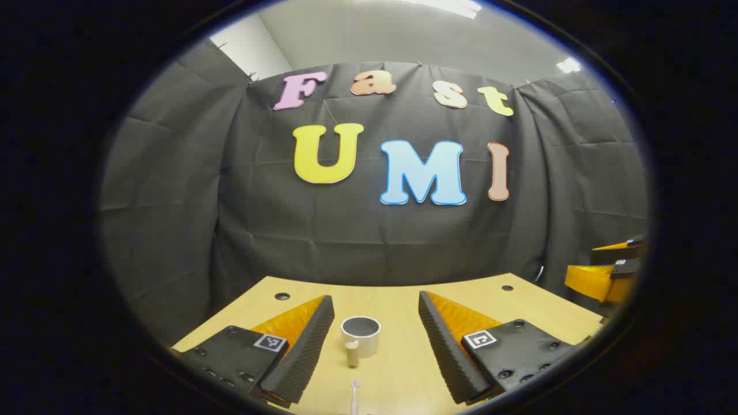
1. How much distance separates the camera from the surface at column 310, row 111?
645 mm
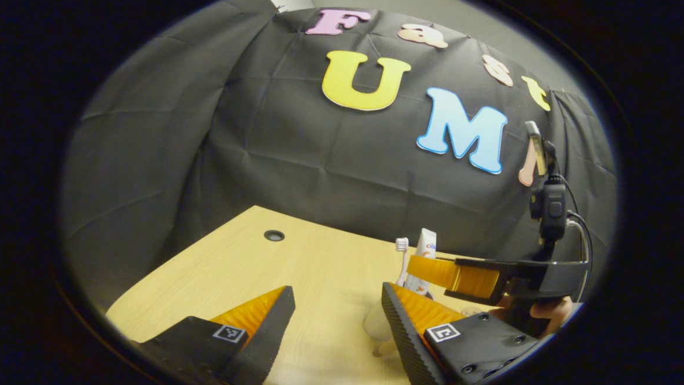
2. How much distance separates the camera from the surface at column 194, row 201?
732 mm
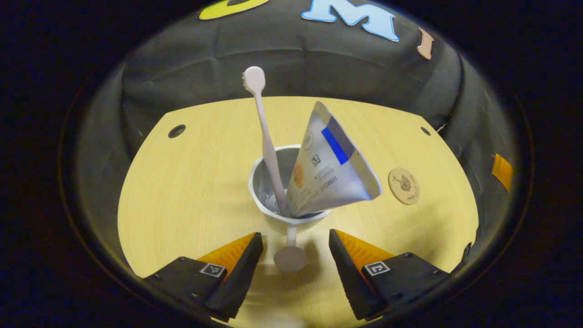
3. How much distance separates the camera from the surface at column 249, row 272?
84 mm
